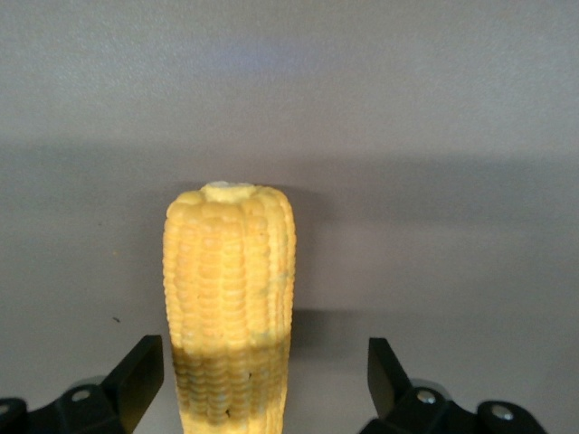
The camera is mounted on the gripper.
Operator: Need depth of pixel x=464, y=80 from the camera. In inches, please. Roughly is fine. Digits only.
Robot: 6
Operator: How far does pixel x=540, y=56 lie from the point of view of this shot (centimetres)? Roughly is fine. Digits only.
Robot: 14
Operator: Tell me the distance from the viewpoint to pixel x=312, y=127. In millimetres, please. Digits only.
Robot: 145
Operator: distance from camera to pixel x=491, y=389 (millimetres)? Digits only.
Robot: 181
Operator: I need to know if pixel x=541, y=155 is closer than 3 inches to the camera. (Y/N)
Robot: N
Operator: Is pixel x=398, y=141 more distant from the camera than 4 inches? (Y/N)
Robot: Y
